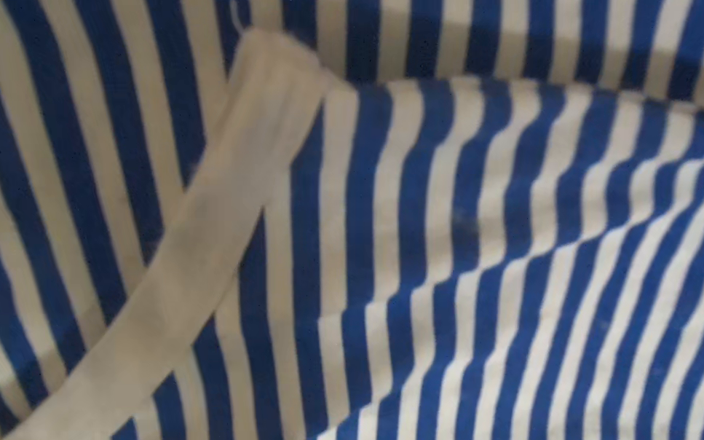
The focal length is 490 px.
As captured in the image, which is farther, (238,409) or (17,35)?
(238,409)

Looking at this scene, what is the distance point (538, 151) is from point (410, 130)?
0.080 feet

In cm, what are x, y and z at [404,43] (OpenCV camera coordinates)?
(0.9, -2.7, 8.5)

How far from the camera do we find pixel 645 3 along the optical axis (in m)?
0.086

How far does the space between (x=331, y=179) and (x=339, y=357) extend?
0.038 m

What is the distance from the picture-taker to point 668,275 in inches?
4.22

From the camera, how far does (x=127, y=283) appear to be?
0.305ft

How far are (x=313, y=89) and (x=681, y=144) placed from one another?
0.068m

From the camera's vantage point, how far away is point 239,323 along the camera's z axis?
9.7cm

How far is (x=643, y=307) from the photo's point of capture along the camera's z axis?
0.110m

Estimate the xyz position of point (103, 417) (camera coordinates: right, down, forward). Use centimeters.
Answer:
(-5.2, 3.9, 9.8)

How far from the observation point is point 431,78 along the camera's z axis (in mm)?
87

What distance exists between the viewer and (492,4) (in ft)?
0.275

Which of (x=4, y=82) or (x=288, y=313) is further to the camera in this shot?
(x=288, y=313)

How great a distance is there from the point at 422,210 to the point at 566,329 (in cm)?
4.7

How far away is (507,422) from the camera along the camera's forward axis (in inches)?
4.63

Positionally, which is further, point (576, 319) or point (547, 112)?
point (576, 319)

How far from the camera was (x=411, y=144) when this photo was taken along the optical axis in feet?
0.283

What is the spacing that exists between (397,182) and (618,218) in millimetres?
46

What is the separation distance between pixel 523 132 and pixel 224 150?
0.170ft

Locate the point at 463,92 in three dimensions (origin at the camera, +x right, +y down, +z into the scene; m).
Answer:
(0.019, -0.020, 0.084)
